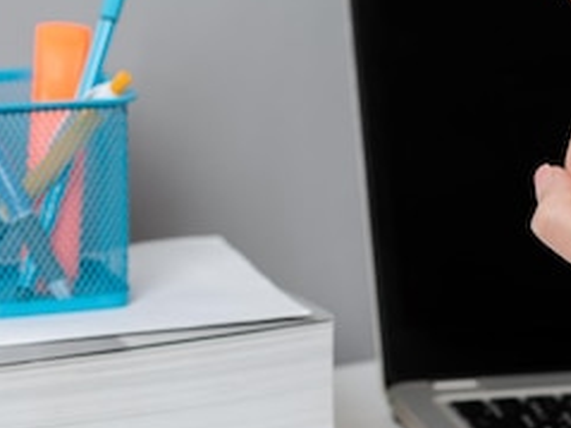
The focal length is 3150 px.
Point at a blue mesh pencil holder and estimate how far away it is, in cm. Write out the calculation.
Position in the image: (34, 199)
Endpoints: (10, 70), (56, 309)
Apparent size = sqrt((56 - 10)^2 + (309 - 70)^2) = 243 px
Actual size ≈ 11.4 cm
Depth = focal length * actual size / apparent size = 3150 * 11.4 / 243 = 147.8 cm
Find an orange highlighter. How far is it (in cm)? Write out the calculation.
Position in the image: (46, 123)
Endpoints: (53, 22), (70, 283)
Apparent size = sqrt((70 - 53)^2 + (283 - 22)^2) = 262 px
Actual size ≈ 12.5 cm
Depth = focal length * actual size / apparent size = 3150 * 12.5 / 262 = 150.3 cm
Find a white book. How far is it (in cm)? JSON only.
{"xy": [58, 407], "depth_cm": 142.2}
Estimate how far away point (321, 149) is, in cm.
167.2
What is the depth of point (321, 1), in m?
1.65
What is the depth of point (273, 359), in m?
1.47
